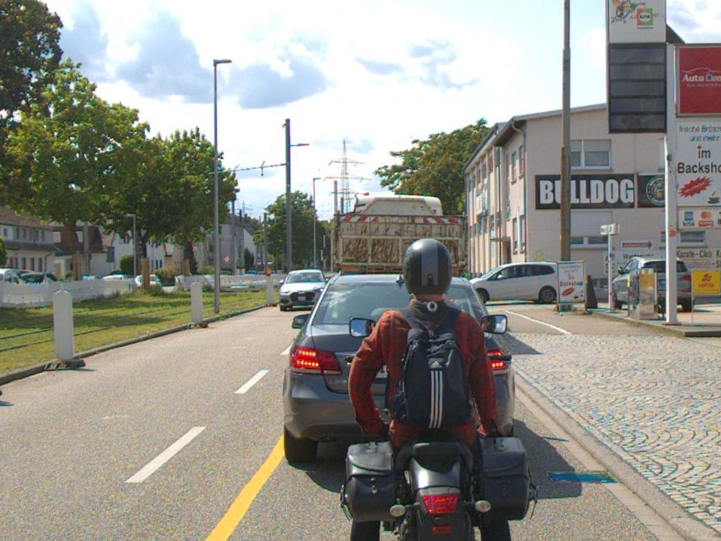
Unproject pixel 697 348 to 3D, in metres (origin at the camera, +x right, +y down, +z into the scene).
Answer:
(5.79, 1.28, 19.90)

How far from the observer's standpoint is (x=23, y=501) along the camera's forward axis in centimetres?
798

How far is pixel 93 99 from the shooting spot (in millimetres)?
59646

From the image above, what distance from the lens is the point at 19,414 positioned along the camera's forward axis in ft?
44.1

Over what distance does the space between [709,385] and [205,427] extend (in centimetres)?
631

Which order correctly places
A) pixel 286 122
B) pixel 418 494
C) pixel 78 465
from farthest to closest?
1. pixel 286 122
2. pixel 78 465
3. pixel 418 494

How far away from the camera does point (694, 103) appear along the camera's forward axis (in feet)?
84.8

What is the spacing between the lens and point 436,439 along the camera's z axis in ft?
17.0

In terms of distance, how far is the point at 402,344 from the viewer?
5416mm

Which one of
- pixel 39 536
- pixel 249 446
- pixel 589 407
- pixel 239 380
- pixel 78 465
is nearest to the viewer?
pixel 39 536

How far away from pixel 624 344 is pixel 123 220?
5754 cm

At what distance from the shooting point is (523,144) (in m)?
50.3

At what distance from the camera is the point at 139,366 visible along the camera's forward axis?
19039 millimetres

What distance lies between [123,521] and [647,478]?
3.80 meters

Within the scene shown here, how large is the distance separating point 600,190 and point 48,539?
147 ft

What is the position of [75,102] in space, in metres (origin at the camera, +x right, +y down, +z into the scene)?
(-14.30, -8.03, 59.90)

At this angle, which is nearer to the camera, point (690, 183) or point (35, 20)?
point (690, 183)

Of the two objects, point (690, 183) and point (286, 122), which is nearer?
point (690, 183)

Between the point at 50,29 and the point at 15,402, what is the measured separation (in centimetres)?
3010

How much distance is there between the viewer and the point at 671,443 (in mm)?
10027

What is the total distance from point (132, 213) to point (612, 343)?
5597cm

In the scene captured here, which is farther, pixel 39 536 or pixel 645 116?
pixel 645 116

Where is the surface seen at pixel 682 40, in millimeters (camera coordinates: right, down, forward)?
(7195, -4891, 25821)
